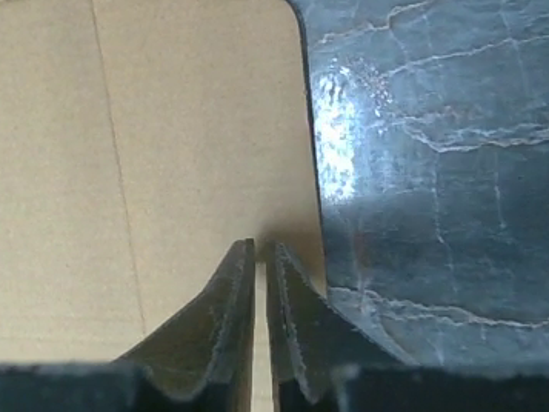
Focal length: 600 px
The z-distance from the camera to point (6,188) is 7 inches.
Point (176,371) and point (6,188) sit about 5 inches from each other.
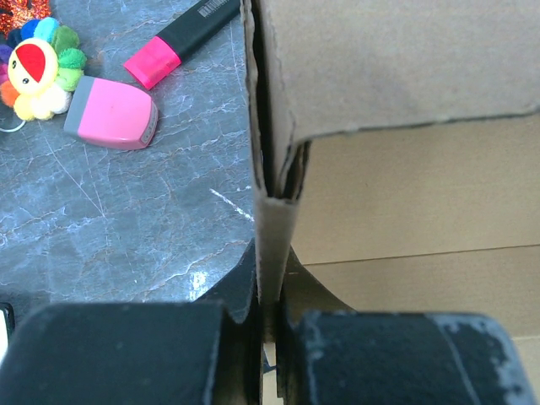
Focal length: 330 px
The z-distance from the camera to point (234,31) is 10 inches.
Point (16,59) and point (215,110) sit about 5 inches from each other.
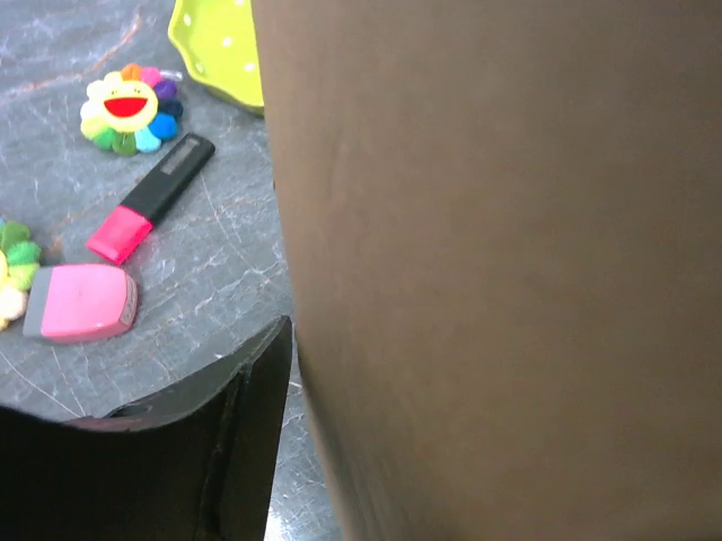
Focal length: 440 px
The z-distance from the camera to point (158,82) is 13 inches.
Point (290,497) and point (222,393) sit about 7 inches from each other.
